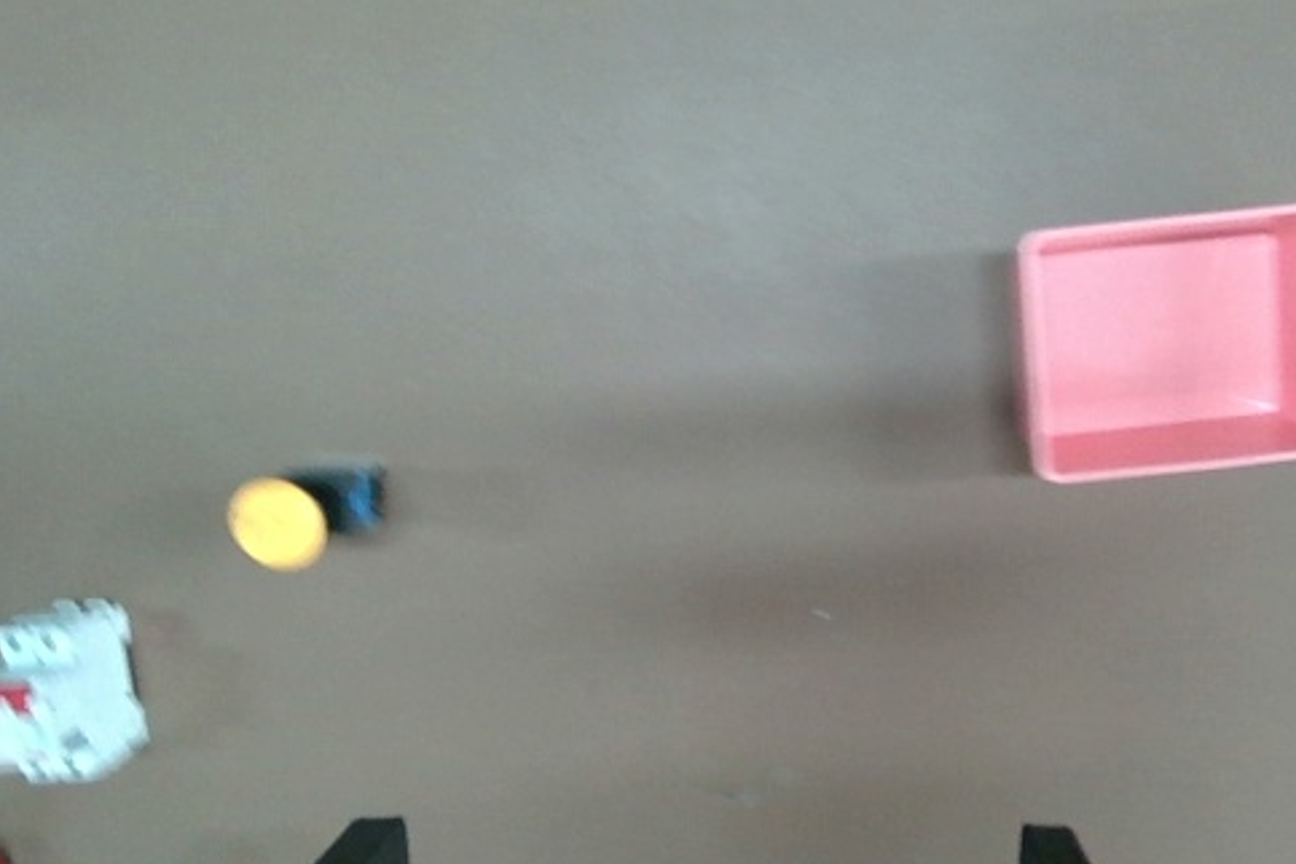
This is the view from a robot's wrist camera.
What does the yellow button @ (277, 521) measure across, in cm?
4.4 cm

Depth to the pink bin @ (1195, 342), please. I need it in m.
0.512 m

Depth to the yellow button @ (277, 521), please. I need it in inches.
17.8 in

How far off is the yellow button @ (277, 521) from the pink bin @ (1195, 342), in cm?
43.7 cm

